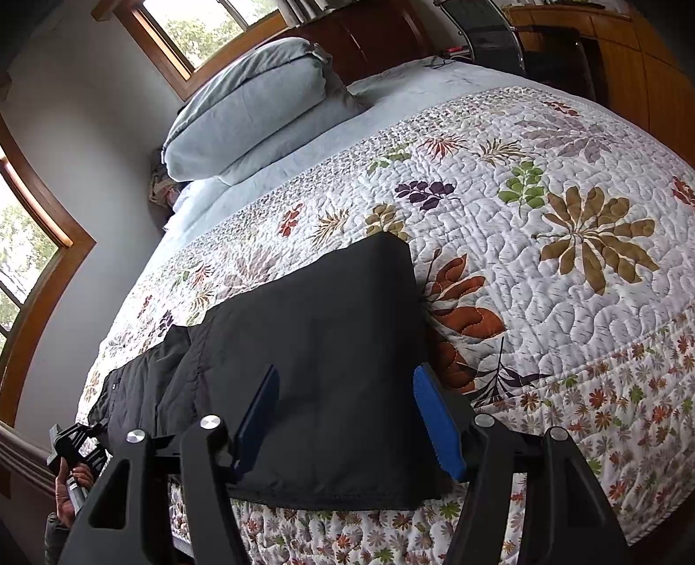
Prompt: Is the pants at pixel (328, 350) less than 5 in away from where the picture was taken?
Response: no

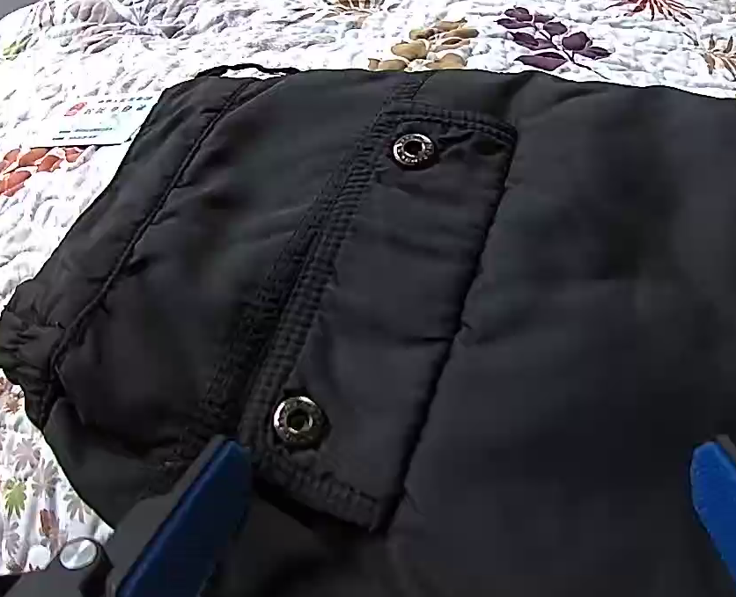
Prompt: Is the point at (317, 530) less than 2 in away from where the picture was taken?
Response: no

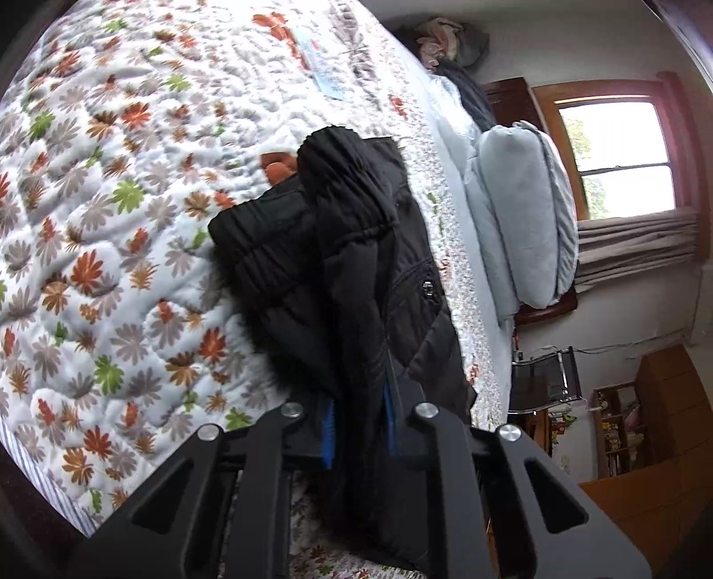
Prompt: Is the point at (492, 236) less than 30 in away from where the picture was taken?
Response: no

